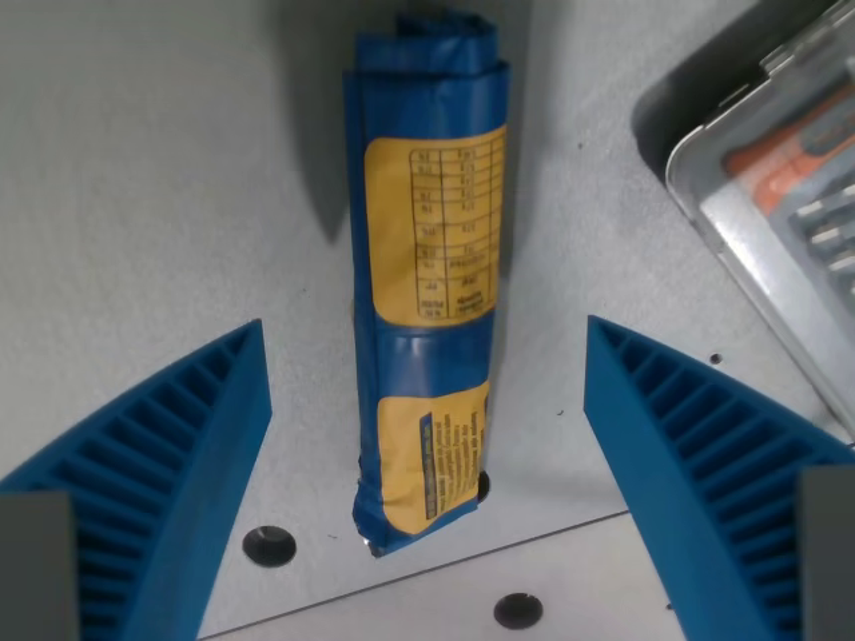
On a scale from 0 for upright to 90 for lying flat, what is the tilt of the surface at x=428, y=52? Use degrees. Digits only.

72

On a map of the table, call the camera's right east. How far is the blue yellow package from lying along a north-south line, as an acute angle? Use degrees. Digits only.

4

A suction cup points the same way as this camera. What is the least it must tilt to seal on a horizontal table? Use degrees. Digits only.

27

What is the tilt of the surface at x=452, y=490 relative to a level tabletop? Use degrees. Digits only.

35

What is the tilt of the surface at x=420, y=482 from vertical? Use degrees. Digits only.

77

